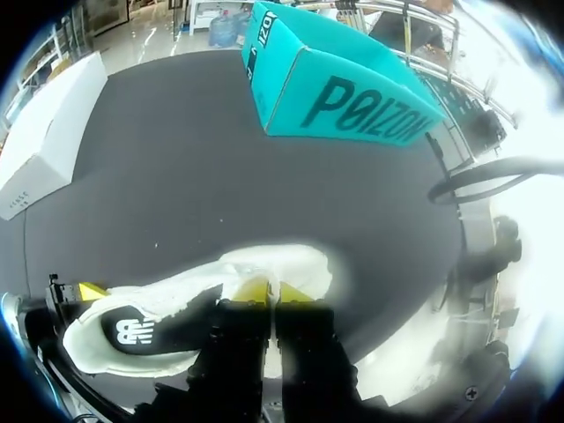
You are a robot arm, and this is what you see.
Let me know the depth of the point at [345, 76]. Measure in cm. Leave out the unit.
17

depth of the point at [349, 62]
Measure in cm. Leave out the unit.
15

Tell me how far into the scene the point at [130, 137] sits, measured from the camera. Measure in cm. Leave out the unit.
21

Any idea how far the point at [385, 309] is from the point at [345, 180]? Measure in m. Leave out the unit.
0.24

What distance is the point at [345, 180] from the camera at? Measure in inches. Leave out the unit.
11

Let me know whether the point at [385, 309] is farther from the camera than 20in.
no

